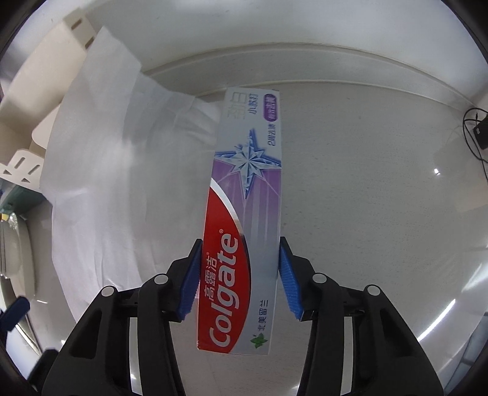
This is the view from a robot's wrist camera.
Width across the Colgate toothpaste box, please. Use m.
Around 0.044 meters.
Judging from the image, how far is the Colgate toothpaste box near x=244, y=219 from the pale tabletop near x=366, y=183? Use m.
Around 0.130 meters.
Need the farther of the white tissue and the Colgate toothpaste box from the camera.
The white tissue.
